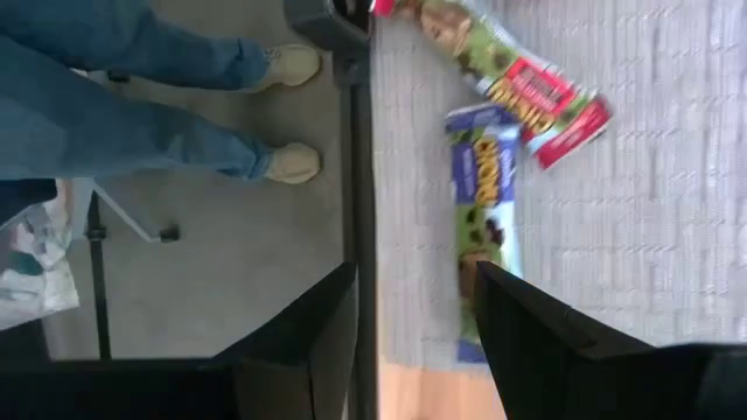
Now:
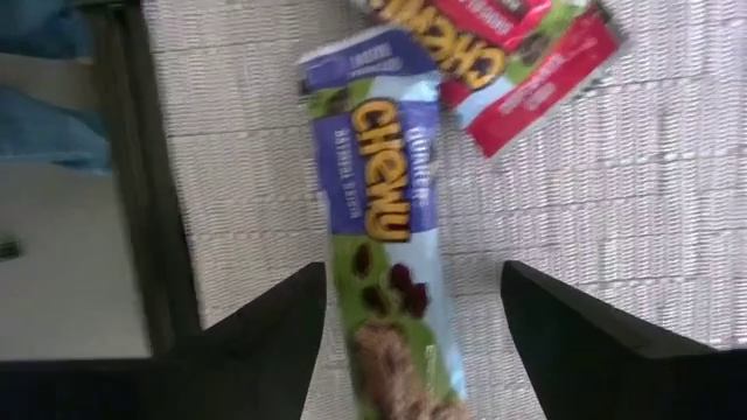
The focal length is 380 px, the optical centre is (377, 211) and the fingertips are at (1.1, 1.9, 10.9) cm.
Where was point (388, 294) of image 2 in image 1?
[484, 233]
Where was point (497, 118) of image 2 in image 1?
[550, 149]
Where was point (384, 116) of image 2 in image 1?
[489, 145]
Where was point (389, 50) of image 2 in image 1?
[494, 112]
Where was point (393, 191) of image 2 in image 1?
[491, 181]
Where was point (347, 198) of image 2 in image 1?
[466, 185]
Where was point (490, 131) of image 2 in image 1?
[547, 155]
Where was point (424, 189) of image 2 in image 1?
[507, 180]
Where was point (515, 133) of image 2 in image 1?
[559, 157]
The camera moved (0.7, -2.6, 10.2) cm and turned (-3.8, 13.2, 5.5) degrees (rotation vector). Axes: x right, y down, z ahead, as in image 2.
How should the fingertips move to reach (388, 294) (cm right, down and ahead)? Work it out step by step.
Match in image 1: (484, 233)
Lens distortion: small
Corrected for the turn = (484, 233) rotated by (3.8, -13.2, -5.5) degrees = (394, 202)
Parallax in y = 202 - 294 = -92 px
Pixels from centre = 202 - 211 = -9 px
Depth = (focal length * move down - pixels from centre * move ahead) / parallax = (380 * (-2.6) - (-9) * 10.2) / (-92) = (-988 - (-91.8)) / (-92) = -896.2 / (-92) = 9.7 cm
Right of the camera = (x - centre x) * depth / focal length = (388 - 377) * 9.7 / 380 = 0.3 cm
Down from the camera = (y - centre y) * depth / focal length = (294 - 211) * 9.7 / 380 = 2.1 cm
From the fingertips = (right, down, depth) - fingertips = (0.3, 2.1, 9.7) - (1.1, 1.9, 10.9) = (-0.8, 0.2, -1.2) cm
If I closed now, would that point be between the fingertips? yes
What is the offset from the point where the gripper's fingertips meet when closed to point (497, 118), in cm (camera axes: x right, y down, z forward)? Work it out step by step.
Match in image 1: (550, 149)
Lens distortion: small
Corrected for the turn = (550, 149) rotated by (3.8, -13.2, -5.5) degrees = (447, 117)
Parallax in x = 447 - 497 = -50 px
Pixels from centre = 447 - 377 = 70 px
Depth = (focal length * move right - pixels from centre * move ahead) / parallax = (380 * 0.7 - 70 * 10.2) / (-50) = (266 - 714) / (-50) = -448 / (-50) = 9.0 cm
Right of the camera = (x - centre x) * depth / focal length = (497 - 377) * 9.0 / 380 = 2.8 cm
Down from the camera = (y - centre y) * depth / focal length = (118 - 211) * 9.0 / 380 = -2.2 cm
From the fingertips = (right, down, depth) - fingertips = (2.8, -2.2, 9.0) - (1.1, 1.9, 10.9) = (1.7, -4.1, -1.9) cm
If I closed now, would that point be between the fingertips? no
